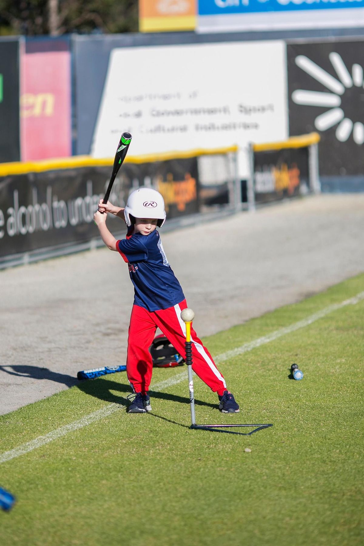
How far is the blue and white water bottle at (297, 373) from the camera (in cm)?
1349.2
